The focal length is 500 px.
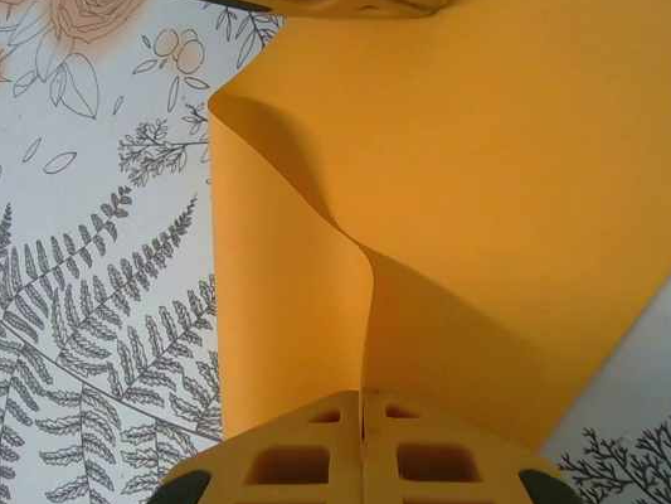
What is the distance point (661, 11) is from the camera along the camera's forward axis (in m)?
0.084

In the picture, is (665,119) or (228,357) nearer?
(665,119)

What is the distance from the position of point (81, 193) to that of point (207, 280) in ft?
0.167

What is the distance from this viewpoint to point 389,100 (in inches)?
4.04

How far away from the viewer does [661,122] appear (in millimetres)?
82

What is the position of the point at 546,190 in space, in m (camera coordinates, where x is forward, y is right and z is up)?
(0.088, 0.039, 0.011)

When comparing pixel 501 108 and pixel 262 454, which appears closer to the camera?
pixel 262 454

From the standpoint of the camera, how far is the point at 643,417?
0.261ft

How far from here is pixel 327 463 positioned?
0.071 metres

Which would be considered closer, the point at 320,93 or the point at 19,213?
the point at 320,93

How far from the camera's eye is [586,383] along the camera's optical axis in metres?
0.083

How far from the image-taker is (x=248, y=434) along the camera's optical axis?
2.98 inches

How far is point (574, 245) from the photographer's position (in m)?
0.085

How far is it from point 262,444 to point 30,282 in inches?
4.06

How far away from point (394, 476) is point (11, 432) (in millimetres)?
119

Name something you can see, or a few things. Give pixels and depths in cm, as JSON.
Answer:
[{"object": "sheet", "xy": [535, 160], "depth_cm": 8.9}]

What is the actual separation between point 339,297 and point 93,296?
0.228ft

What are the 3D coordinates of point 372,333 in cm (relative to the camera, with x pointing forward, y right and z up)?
(9.9, 0.7, -1.6)
